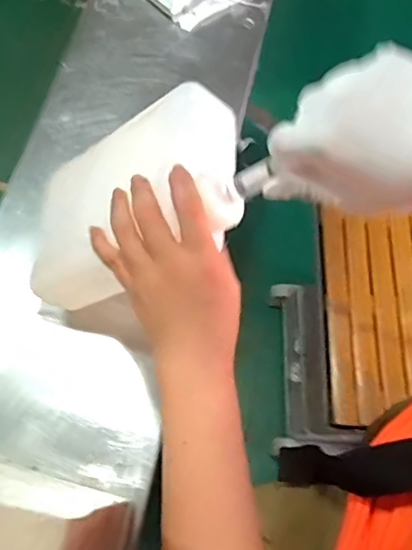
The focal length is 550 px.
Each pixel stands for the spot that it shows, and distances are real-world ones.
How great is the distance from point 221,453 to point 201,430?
19mm

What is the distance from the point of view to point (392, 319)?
85.3 centimetres

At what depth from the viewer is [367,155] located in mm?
309

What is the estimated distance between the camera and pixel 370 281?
2.816 feet

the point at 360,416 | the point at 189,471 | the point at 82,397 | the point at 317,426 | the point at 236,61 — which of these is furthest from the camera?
the point at 317,426

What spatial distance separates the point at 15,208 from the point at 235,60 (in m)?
0.335

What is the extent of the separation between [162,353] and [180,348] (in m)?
0.013

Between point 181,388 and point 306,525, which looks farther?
point 306,525

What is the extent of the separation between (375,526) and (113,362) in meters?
0.249

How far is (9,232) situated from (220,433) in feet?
1.093

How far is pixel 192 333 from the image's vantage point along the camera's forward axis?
0.379 meters

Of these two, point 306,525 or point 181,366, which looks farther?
point 306,525

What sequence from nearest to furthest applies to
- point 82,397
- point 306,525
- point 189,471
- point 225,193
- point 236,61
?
point 189,471 < point 225,193 < point 306,525 < point 82,397 < point 236,61

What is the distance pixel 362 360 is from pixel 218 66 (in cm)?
46.3

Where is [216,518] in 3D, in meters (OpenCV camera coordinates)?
(0.005, 0.145, 0.341)

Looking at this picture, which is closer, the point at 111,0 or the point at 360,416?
the point at 111,0

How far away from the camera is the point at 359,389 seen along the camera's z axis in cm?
82.3

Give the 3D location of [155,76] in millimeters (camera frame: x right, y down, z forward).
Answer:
(-62, -243, 656)

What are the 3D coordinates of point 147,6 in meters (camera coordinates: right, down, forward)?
(-0.077, -0.350, 0.694)

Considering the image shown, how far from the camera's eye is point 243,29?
27.85 inches

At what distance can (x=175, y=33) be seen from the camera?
681 millimetres

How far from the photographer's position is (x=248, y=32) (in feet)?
2.316

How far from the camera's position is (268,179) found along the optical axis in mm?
376
